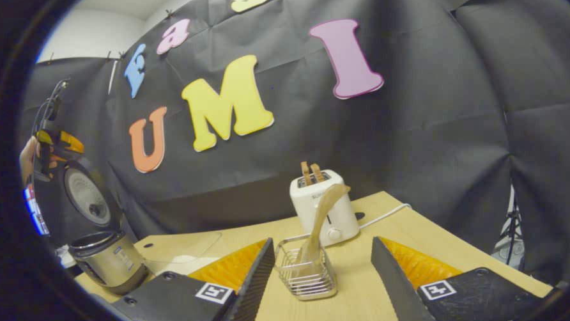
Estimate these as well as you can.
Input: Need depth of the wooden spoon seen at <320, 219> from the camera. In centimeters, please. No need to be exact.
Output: 26 cm
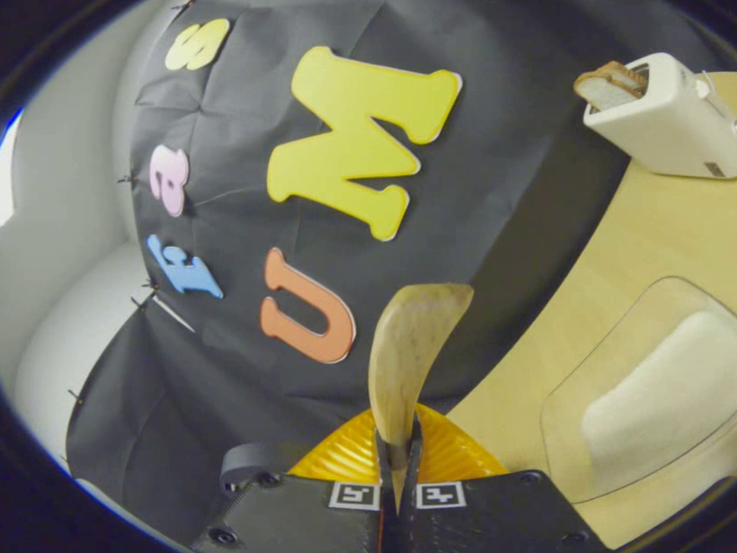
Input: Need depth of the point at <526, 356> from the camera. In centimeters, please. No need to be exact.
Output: 54 cm
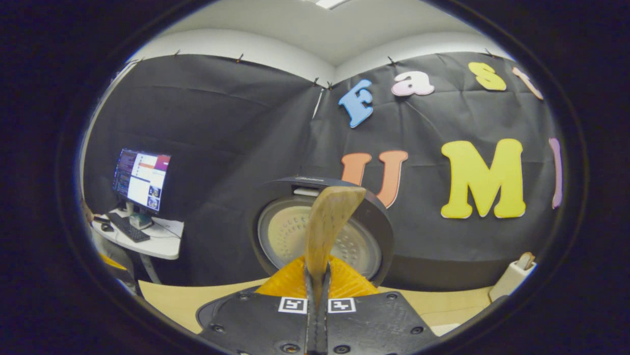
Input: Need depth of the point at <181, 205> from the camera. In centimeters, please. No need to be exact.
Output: 76 cm
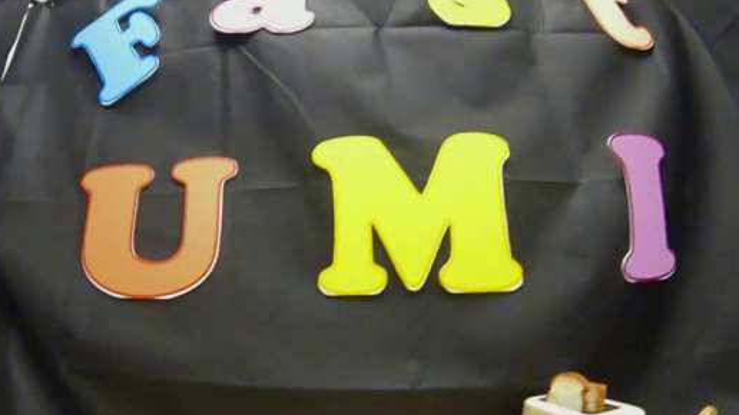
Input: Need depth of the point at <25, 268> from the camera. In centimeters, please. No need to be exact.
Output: 64 cm
